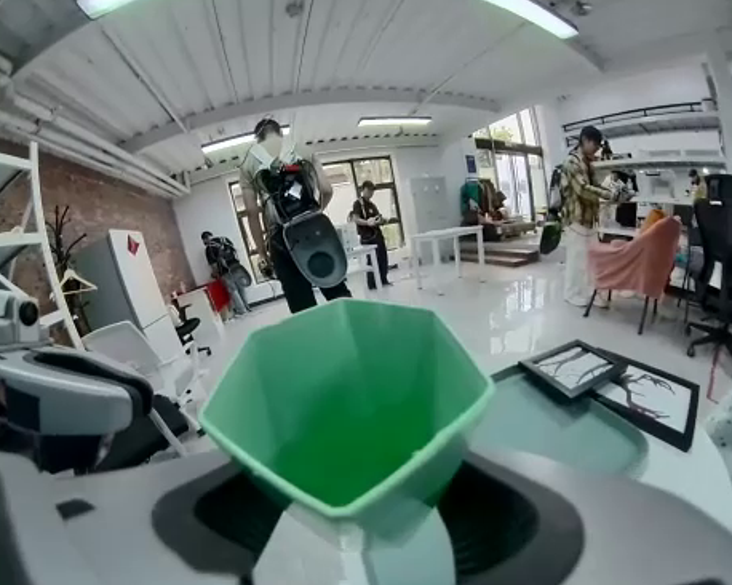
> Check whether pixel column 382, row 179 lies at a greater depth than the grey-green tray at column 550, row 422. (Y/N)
Y
